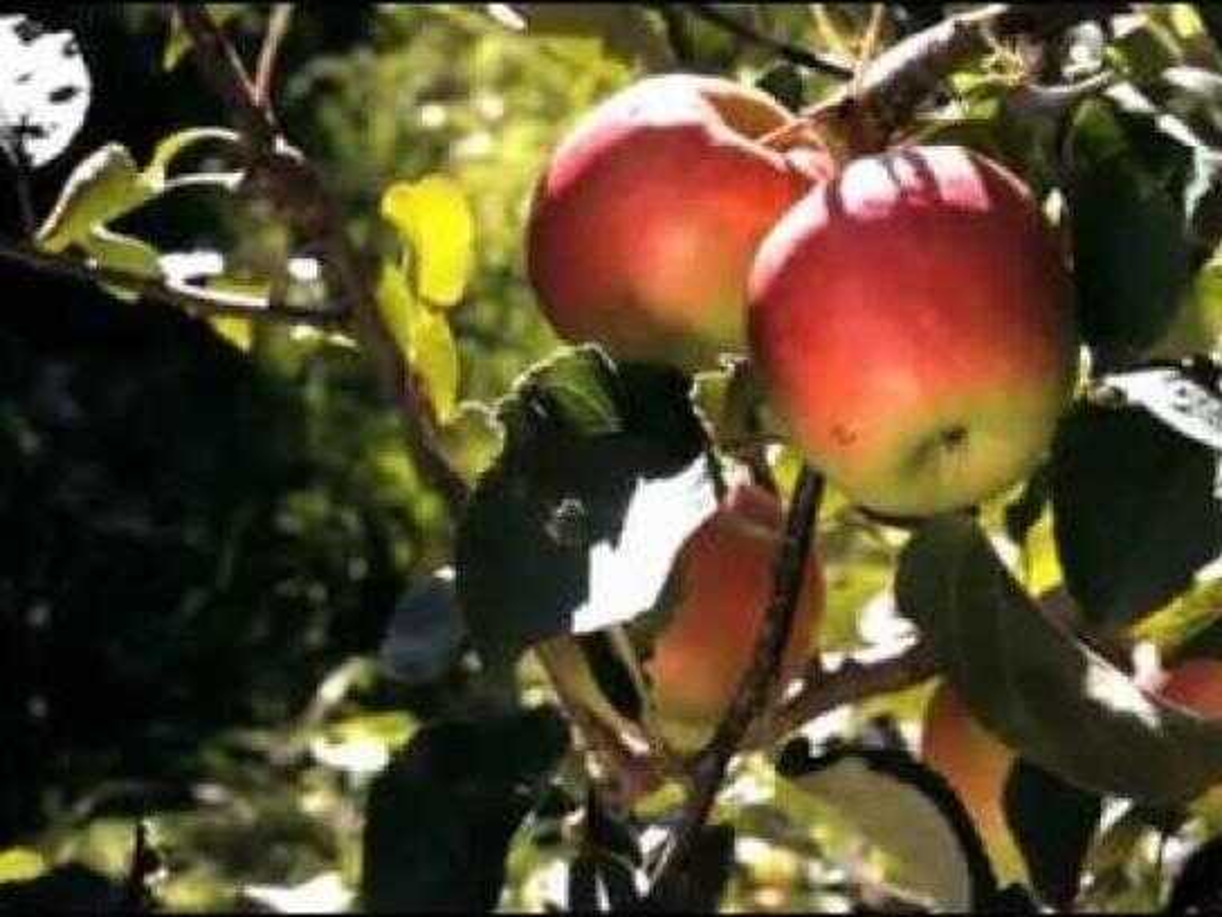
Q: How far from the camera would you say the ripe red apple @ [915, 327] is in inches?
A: 38.6
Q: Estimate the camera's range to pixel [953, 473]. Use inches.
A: 39.2
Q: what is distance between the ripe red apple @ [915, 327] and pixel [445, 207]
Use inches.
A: 7.4
